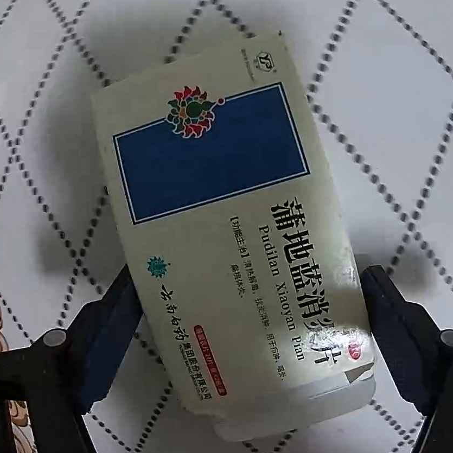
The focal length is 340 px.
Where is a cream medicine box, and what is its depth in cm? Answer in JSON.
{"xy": [222, 203], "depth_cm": 9.4}
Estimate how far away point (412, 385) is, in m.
0.064
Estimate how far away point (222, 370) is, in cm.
9.2
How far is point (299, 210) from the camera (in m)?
0.094
